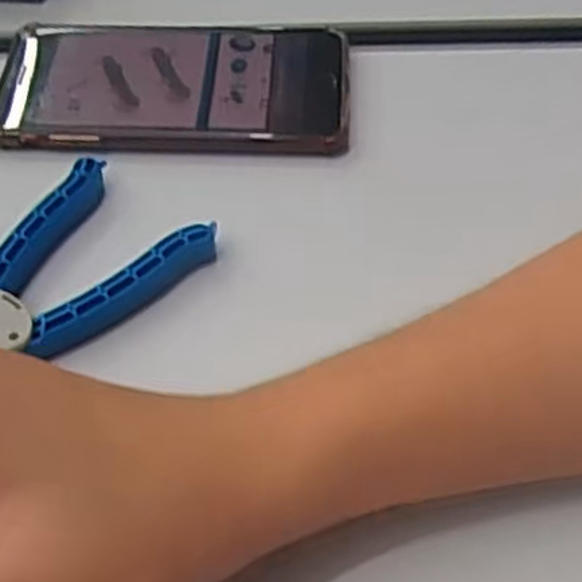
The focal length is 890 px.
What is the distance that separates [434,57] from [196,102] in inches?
4.74

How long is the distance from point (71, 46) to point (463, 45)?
0.186 meters

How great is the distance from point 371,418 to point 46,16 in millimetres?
323

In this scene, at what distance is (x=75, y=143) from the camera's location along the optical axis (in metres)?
0.382

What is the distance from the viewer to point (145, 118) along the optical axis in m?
0.386

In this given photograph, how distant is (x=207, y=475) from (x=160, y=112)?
8.21 inches

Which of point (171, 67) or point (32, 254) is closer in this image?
point (32, 254)

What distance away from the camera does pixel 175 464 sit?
0.224 meters

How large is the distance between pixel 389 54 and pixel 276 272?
0.139 meters

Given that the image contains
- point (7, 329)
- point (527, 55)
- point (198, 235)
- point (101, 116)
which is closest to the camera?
point (7, 329)

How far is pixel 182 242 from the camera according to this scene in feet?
1.106

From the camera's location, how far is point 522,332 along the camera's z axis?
25.4cm

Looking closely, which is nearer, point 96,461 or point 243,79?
point 96,461

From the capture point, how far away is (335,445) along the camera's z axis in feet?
0.784

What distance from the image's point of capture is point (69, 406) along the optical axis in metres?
0.222

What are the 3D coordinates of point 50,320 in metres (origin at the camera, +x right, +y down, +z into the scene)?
(-0.086, 0.011, 0.314)

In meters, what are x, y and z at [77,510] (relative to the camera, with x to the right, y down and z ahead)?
(-0.051, 0.052, 0.209)

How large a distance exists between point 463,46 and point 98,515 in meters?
0.304

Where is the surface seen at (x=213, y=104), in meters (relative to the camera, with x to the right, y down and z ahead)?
(-0.035, -0.083, 0.392)

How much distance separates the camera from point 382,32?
1.419 ft

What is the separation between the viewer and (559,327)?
254mm

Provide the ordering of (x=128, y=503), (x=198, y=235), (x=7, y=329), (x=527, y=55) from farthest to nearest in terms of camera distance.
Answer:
(x=527, y=55), (x=198, y=235), (x=7, y=329), (x=128, y=503)
